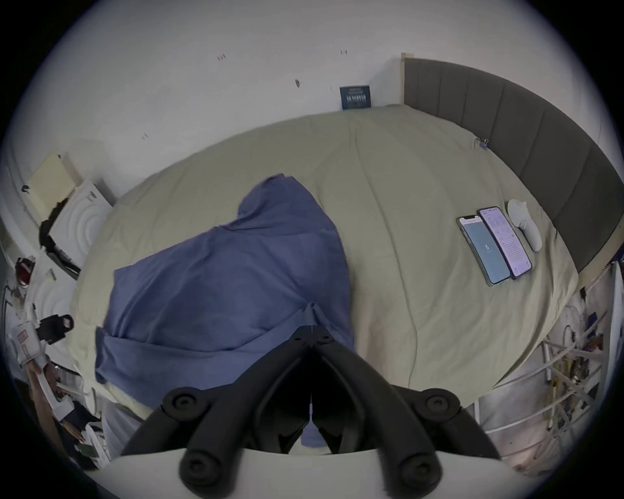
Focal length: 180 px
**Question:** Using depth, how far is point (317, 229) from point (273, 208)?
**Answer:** 10.7 centimetres

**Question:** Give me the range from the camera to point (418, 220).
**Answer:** 29.6 centimetres

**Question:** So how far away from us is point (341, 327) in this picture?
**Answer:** 21.2 centimetres

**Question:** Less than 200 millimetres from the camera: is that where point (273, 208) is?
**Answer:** No

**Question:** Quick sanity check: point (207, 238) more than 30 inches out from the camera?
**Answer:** No

